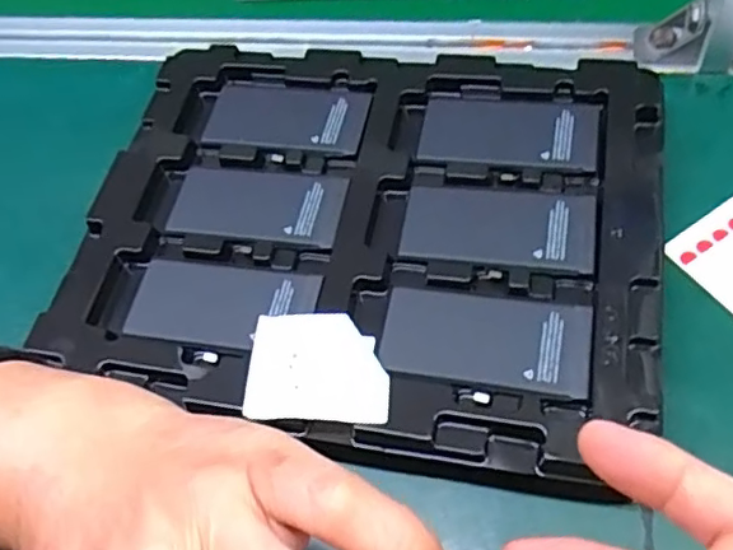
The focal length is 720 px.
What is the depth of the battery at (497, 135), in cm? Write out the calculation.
Opposite edges: (421, 126), (598, 140)
Actual size: about 9.0 cm
Size in pixels = sqrt((598 - 421)^2 + (140 - 126)^2) = 178 px
Depth = focal length * actual size / size in pixels = 720 * 9.0 / 178 = 36.4 cm
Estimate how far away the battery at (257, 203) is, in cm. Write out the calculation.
Opposite edges: (177, 197), (340, 214)
Actual size: about 8.4 cm
Size in pixels = sqrt((340 - 177)^2 + (214 - 197)^2) = 164 px
Depth = focal length * actual size / size in pixels = 720 * 8.4 / 164 = 36.9 cm
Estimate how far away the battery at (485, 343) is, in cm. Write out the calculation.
Opposite edges: (381, 333), (591, 355)
Actual size: about 9.0 cm
Size in pixels = sqrt((591 - 381)^2 + (355 - 333)^2) = 211 px
Depth = focal length * actual size / size in pixels = 720 * 9.0 / 211 = 30.7 cm
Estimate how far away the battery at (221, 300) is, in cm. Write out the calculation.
Opposite edges: (135, 292), (314, 311)
Actual size: about 8.3 cm
Size in pixels = sqrt((314 - 135)^2 + (311 - 292)^2) = 180 px
Depth = focal length * actual size / size in pixels = 720 * 8.3 / 180 = 33.2 cm
